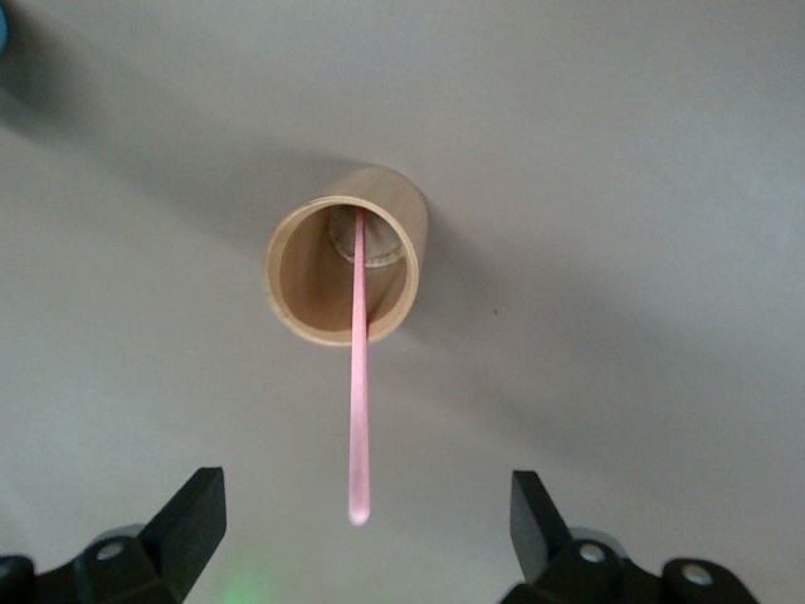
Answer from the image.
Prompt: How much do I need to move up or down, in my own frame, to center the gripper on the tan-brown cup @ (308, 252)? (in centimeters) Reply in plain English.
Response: From the hand camera's perspective, the tan-brown cup @ (308, 252) is offset from the gripper centerline by 7.5 cm up.

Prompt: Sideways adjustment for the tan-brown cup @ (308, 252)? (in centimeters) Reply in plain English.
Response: The off-center distance of the tan-brown cup @ (308, 252) from the gripper centerline is 4.9 cm to the left.

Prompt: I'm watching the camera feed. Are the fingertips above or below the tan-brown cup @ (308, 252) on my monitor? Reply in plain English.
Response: The fingertips appear below the tan-brown cup @ (308, 252) in the image.

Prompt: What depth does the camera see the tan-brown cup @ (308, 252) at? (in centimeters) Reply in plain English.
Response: Along the camera's viewing axis, the tan-brown cup @ (308, 252) is 30.6 cm out.

